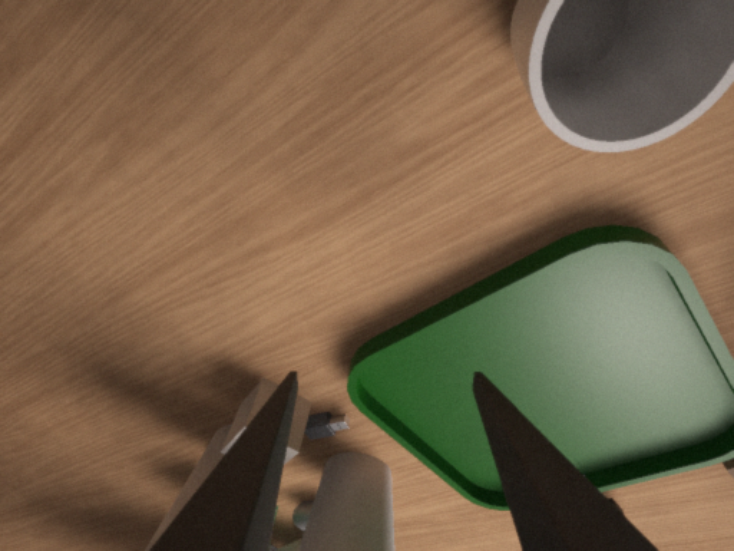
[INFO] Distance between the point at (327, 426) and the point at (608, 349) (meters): 0.185
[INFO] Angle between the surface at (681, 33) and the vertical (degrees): 4
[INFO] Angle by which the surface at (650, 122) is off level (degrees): 88
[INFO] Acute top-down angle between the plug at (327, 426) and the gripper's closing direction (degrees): 26
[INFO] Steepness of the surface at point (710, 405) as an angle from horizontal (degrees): 0
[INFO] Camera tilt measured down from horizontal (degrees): 53
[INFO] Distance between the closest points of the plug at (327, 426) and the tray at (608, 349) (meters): 0.023
